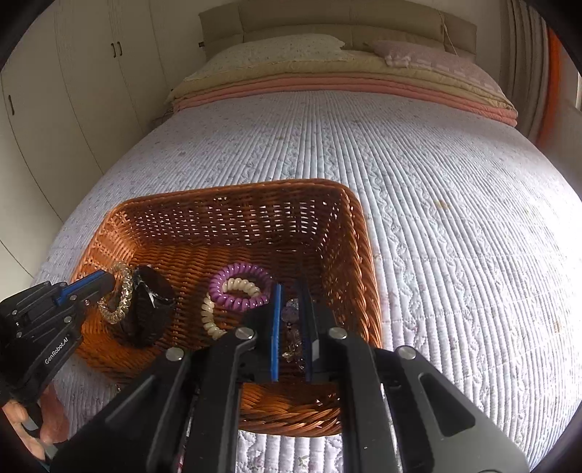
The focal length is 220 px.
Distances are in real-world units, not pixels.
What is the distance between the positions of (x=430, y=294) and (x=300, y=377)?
14.3 centimetres

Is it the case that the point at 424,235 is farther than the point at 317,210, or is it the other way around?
the point at 424,235

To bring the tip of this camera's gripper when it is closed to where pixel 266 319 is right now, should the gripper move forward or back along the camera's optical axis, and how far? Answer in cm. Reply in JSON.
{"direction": "back", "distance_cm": 4.1}

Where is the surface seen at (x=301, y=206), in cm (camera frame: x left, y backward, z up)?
(-1.1, -20.8, 2.8)

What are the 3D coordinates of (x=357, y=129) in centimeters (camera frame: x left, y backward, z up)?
(-14.9, -44.3, 23.7)

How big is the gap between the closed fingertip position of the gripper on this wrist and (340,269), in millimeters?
51

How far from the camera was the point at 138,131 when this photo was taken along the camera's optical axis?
1218 mm

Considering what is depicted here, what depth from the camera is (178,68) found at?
1.261 metres

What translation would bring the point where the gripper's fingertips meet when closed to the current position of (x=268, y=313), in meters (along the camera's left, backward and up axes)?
(0.010, 0.037, 0.004)

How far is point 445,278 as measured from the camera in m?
0.189

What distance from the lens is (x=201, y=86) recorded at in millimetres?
774

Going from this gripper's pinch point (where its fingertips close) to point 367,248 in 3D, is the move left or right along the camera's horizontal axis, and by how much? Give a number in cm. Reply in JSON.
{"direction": "right", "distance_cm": 5.1}

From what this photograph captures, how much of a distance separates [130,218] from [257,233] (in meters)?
0.172

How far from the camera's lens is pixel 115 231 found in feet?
0.716

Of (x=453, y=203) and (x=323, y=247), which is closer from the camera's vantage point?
(x=323, y=247)

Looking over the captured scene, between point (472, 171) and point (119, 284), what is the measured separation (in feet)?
1.850

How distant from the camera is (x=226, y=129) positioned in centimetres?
51.9

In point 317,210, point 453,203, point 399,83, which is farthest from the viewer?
point 399,83

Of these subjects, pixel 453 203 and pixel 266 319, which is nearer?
pixel 266 319

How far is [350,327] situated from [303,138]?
0.394 m

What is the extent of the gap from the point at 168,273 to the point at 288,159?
0.263 meters

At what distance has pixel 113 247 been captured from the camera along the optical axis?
0.694 feet

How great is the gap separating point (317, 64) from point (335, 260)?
2.845ft

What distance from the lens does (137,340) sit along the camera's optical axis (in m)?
0.147

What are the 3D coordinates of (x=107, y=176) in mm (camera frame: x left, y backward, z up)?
(525, -469, 173)

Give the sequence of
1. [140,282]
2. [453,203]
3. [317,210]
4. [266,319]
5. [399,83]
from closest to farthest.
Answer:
1. [266,319]
2. [140,282]
3. [317,210]
4. [453,203]
5. [399,83]

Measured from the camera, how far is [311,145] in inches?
15.66
